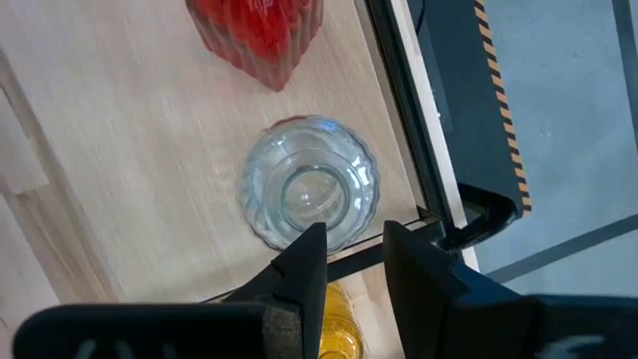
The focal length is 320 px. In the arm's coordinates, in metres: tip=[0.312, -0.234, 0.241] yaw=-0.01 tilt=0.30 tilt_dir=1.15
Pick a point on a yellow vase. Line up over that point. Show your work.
Yellow vase: at (346, 335)
Where the gripper would land: (323, 195)
Offset right in the picture ≈ 0.029 m
Offset up in the picture ≈ -0.135 m
Picture right, in the arm's axes = (cos(yaw), sin(yaw)) = (cos(-0.01), sin(-0.01)) = (1.000, -0.010)
Picture up, in the arm's axes = (-sin(yaw), cos(yaw)) = (0.010, 1.000)
Move = offset right · picture right + offset up · picture up = 0.029 · (1.000, -0.010) + (-0.135) · (0.010, 1.000) = (0.028, -0.135) m
Goal = tip + move = (0.312, -0.234) + (0.028, -0.135) = (0.340, -0.369) m
Length of the move = √(0.028² + (-0.135)²) = 0.138 m
Lined up already (within 0.02 m)? 0.138 ≥ 0.02, so no
